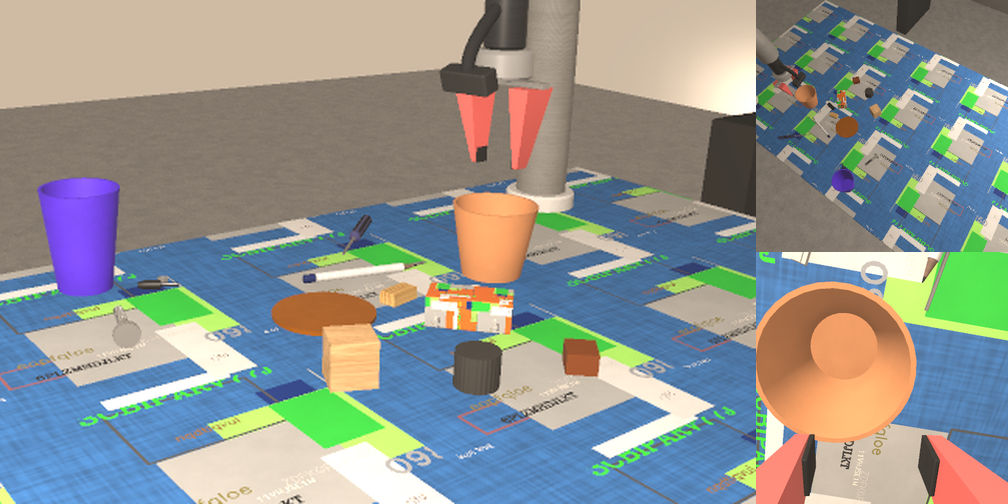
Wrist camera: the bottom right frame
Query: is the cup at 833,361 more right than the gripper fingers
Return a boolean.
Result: False
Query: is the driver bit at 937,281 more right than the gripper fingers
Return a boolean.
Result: True
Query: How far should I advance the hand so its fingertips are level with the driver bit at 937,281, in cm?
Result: Around 10.9 centimetres forward.
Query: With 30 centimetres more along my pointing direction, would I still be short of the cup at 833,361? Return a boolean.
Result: False
